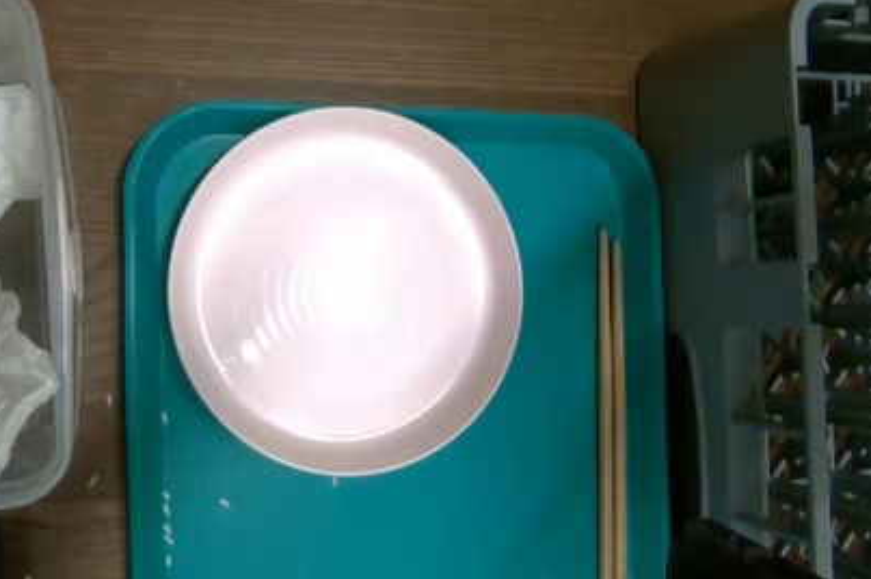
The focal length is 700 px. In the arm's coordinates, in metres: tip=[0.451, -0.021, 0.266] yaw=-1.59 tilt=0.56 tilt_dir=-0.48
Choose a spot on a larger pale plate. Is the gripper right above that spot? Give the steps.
Larger pale plate: at (344, 260)
Going straight down, the gripper lands at: (187, 386)
Gap right in the image ~ 0.081 m
Gap up in the image ~ 0.067 m
Image right, in the arm's axes = (cos(yaw), sin(yaw)) = (cos(-1.59), sin(-1.59)) = (-0.019, -1.000)
Image up, in the arm's axes = (-sin(yaw), cos(yaw)) = (1.000, -0.019)
Move = gap right * image right + gap up * image up = 0.081 * (-0.019, -1.000) + 0.067 * (1.000, -0.019) = (0.065, -0.082) m
Goal = tip + move = (0.451, -0.021) + (0.065, -0.082) = (0.516, -0.103) m
Distance to move = sqrt(0.065**2 + (-0.082)**2) = 0.105 m
Lined up (within 0.02 m)? 0.105 >= 0.02, so no
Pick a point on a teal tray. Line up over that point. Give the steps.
Teal tray: at (398, 577)
Going straight down, the gripper lands at: (187, 386)
Gap right in the image ~ 0.115 m
Gap up in the image ~ -0.105 m
Image right, in the arm's axes = (cos(yaw), sin(yaw)) = (cos(-1.59), sin(-1.59)) = (-0.019, -1.000)
Image up, in the arm's axes = (-sin(yaw), cos(yaw)) = (1.000, -0.019)
Move = gap right * image right + gap up * image up = 0.115 * (-0.019, -1.000) + (-0.105) * (1.000, -0.019) = (-0.107, -0.113) m
Goal = tip + move = (0.451, -0.021) + (-0.107, -0.113) = (0.344, -0.134) m
Distance to move = sqrt((-0.107)**2 + (-0.113)**2) = 0.156 m
Lined up before the move (within 0.02 m)? 0.156 >= 0.02, so no
